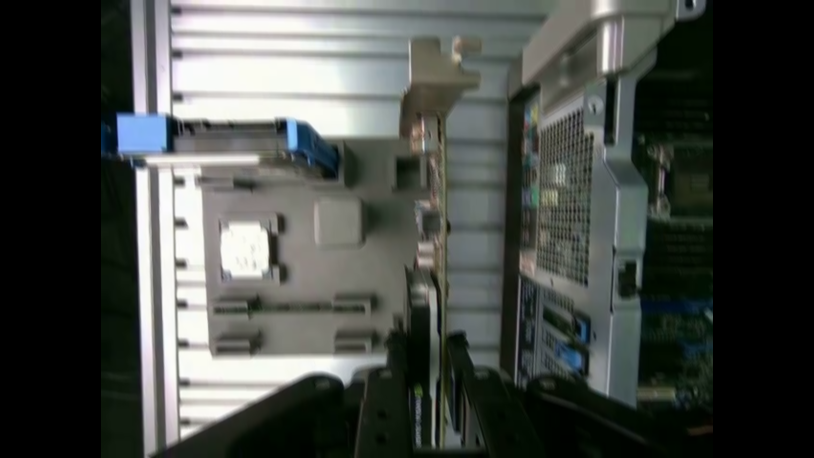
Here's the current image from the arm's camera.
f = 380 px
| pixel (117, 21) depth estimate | 117 cm |
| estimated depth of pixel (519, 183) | 35 cm |
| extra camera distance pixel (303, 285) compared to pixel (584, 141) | 13 cm |
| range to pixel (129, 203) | 123 cm |
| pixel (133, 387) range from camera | 129 cm |
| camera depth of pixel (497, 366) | 38 cm |
